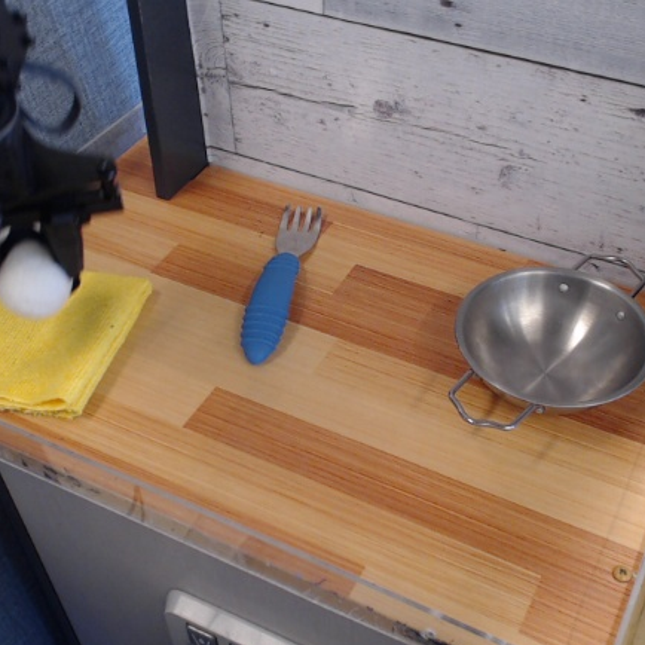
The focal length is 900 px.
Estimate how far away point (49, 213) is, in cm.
41.9
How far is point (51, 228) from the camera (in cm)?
41.8
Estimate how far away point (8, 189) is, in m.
0.394
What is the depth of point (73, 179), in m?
0.408
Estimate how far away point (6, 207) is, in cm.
40.0
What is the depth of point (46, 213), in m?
0.419
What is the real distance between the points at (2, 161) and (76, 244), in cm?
6.2
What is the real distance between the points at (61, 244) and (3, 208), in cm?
3.6
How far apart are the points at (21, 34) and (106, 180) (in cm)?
7.2
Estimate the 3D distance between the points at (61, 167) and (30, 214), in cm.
2.9
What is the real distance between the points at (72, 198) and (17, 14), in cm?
8.7
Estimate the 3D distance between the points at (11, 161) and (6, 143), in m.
0.010
